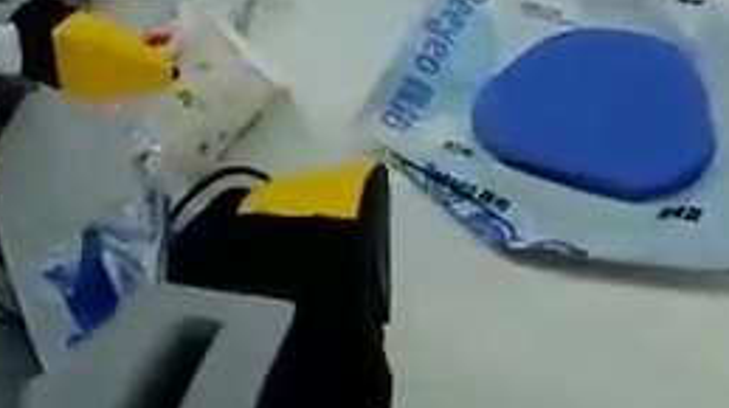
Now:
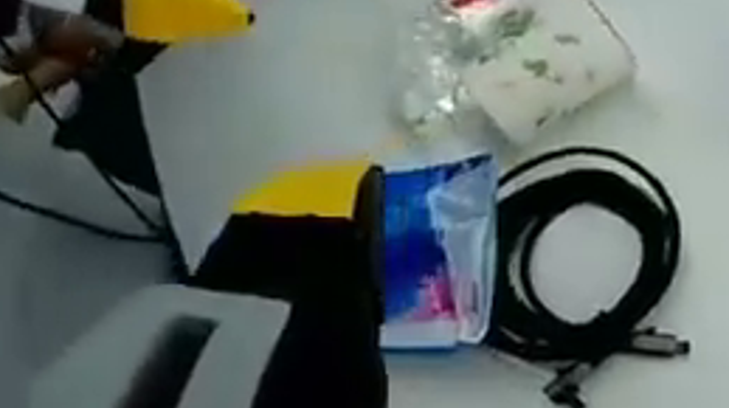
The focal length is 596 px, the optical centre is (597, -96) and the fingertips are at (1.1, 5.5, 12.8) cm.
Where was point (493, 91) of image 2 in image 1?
[162, 124]
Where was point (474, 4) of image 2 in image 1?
[157, 44]
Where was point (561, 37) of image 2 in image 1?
[202, 64]
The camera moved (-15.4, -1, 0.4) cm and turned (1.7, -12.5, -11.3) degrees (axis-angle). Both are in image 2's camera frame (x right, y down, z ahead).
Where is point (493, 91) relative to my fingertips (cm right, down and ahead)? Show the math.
In image 1: (162, 124)
Lens distortion: too large to triangulate
Estimated depth ≈ 29.2 cm
Right of the camera ≈ -5.3 cm
Down from the camera ≈ 9.6 cm
From the fingertips = (right, down, depth) - fingertips = (-5.3, 9.6, 29.2) - (1.1, 5.5, 12.8) = (-6.4, 4.1, 16.4) cm
Between the fingers? no
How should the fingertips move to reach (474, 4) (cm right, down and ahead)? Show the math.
In image 1: (157, 44)
Lens distortion: too large to triangulate
Estimated depth ≈ 35.0 cm
Right of the camera ≈ -7.4 cm
Down from the camera ≈ 6.0 cm
From the fingertips = (right, down, depth) - fingertips = (-7.4, 6.0, 35.0) - (1.1, 5.5, 12.8) = (-8.5, 0.5, 22.2) cm
Between the fingers? no
